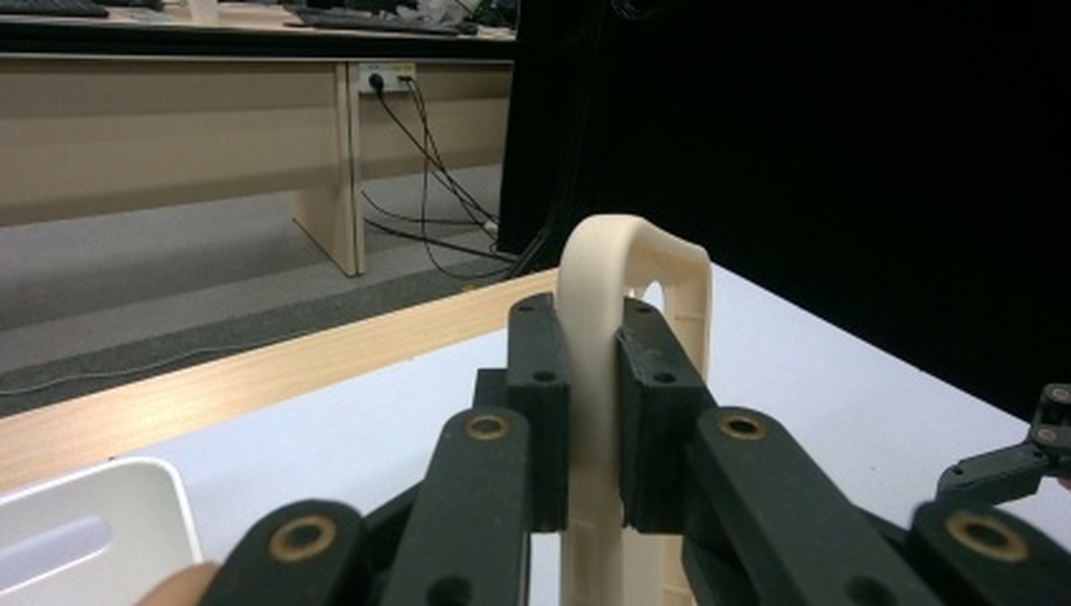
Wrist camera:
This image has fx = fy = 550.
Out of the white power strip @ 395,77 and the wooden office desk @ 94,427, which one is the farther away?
The white power strip.
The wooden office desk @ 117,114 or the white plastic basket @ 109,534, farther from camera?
The wooden office desk.
